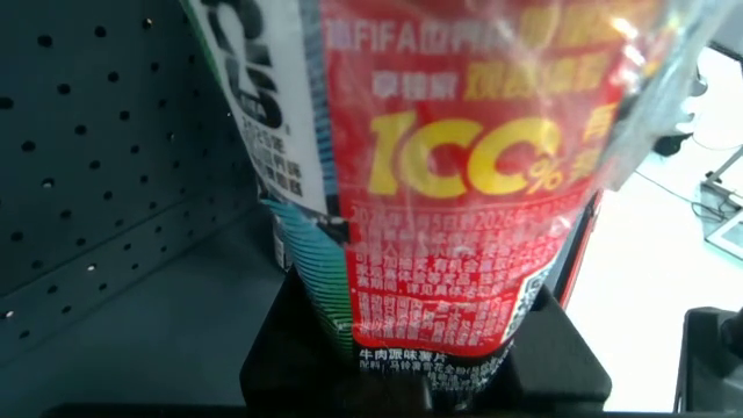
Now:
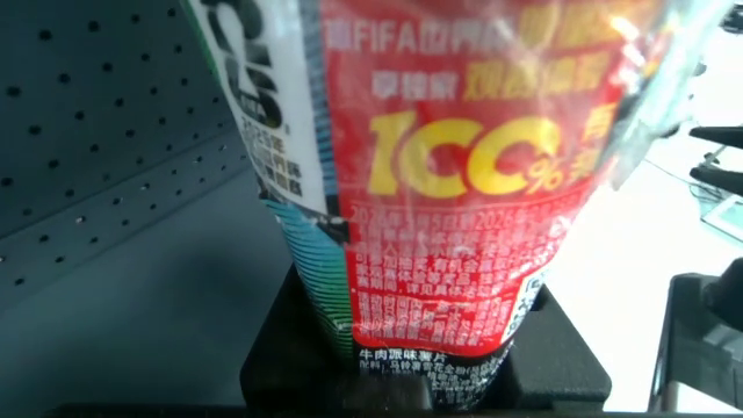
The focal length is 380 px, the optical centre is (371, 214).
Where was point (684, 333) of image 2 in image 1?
[703, 373]
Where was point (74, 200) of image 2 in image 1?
[86, 248]
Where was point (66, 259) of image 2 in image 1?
[75, 308]
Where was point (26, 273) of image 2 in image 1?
[30, 326]
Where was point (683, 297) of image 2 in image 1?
[699, 333]
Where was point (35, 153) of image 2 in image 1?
[48, 206]
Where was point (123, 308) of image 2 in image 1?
[133, 360]
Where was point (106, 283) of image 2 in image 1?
[115, 332]
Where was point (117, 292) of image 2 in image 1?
[127, 341]
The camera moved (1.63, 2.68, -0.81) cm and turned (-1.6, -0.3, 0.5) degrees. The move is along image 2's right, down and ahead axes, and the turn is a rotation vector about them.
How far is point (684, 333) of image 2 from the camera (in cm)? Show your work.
Same point in image 1: (703, 373)
Lens distortion: small
Corrected for the turn = (703, 373) rotated by (1.6, 0.3, -0.5) degrees = (704, 358)
Disparity in y = 358 − 333 = 25 px
Pixels from centre = 358 − 214 = 144 px
Depth = (focal length × move down − pixels from centre × move ahead) / disparity = (380 × 2.68 − 144 × (-0.81)) / 25 = (1018.4 − (-116.64)) / 25 = 1135.04 / 25 = 45.4 cm
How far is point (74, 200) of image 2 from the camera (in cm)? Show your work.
Same point in image 1: (86, 248)
Lens distortion: small
Corrected for the turn = (86, 248) rotated by (1.6, 0.3, -0.5) degrees = (90, 240)
Disparity in y = 240 − 200 = 40 px
Pixels from centre = 240 − 214 = 26 px
Depth = (focal length × move down − pixels from centre × move ahead) / disparity = (380 × 2.68 − 26 × (-0.81)) / 40 = (1018.4 − (-21.06)) / 40 = 1039.46 / 40 = 26.0 cm
